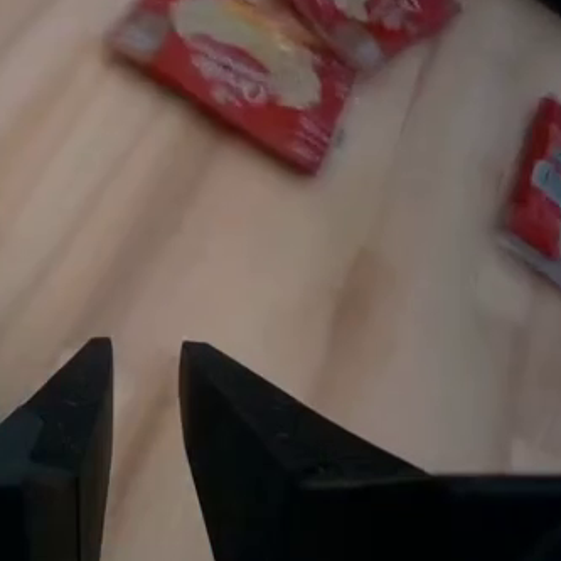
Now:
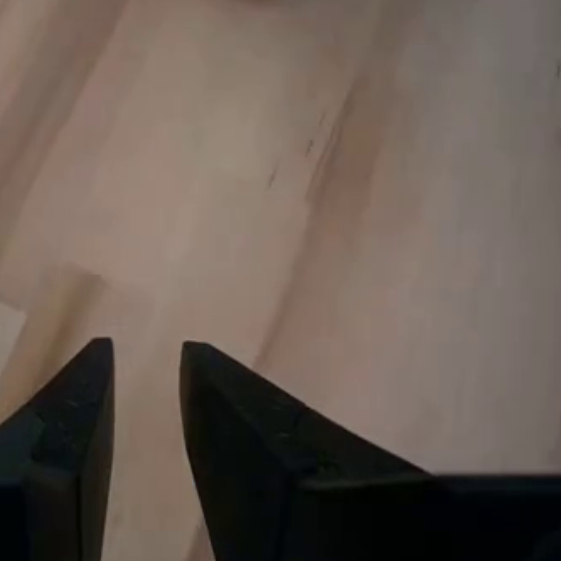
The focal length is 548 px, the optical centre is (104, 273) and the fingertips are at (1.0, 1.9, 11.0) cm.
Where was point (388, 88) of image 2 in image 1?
[380, 258]
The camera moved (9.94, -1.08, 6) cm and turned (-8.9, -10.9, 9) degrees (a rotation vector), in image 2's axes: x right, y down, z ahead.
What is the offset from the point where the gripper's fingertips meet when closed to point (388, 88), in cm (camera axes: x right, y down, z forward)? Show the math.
Match in image 1: (380, 258)
Lens distortion: small
Corrected for the turn = (380, 258) rotated by (8.9, 10.9, -9) degrees = (521, 105)
Disparity in x = 521 - 388 = 133 px
Pixels from centre = 521 - 104 = 417 px
Depth = (focal length · move right - pixels from centre · move ahead) / disparity = (548 · 9.94 - 417 · 6) / 133 = (5447.12 - 2502) / 133 = 2945.12 / 133 = 22.1 cm
Right of the camera = (x - centre x) · depth / focal length = (388 - 104) · 22.1 / 548 = 11.5 cm
Down from the camera = (y - centre y) · depth / focal length = (88 - 273) · 22.1 / 548 = -7.5 cm
Offset = (right, down, depth) - fingertips = (11.5, -7.5, 22.1) - (1.0, 1.9, 11.0) = (10.5, -9.4, 11.1) cm
Is that point where the fingertips would close? no
